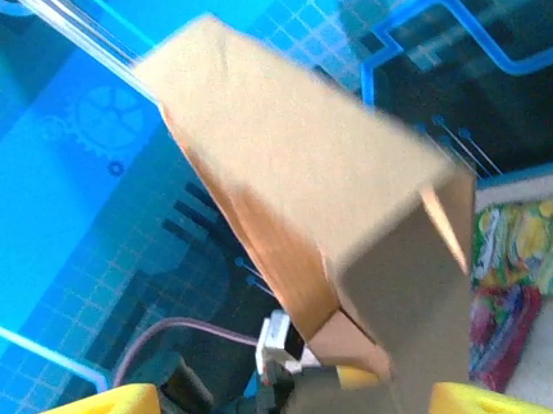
Query: Range to the spot at pixel (315, 83)?
Result: 192 millimetres
Query: Which is nearer to us in this shot, the spot at pixel (522, 138) or the spot at pixel (105, 123)?
Result: the spot at pixel (522, 138)
Query: The spot at pixel (44, 224) is how far from the camera?
Result: 836 millimetres
Query: How far does the camera sit from the spot at pixel (279, 408)?
Result: 426 millimetres
